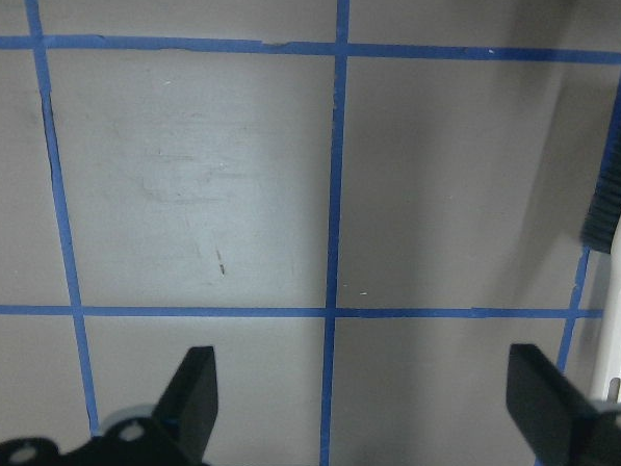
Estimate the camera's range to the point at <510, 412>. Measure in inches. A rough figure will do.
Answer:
around 6 in
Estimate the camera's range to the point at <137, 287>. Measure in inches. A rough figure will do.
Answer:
around 18 in
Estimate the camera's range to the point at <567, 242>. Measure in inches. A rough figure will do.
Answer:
around 18 in
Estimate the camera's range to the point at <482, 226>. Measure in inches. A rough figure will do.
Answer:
around 17 in
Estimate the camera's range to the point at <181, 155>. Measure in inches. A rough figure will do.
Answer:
around 16 in
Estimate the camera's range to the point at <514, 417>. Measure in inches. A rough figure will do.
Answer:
around 5 in
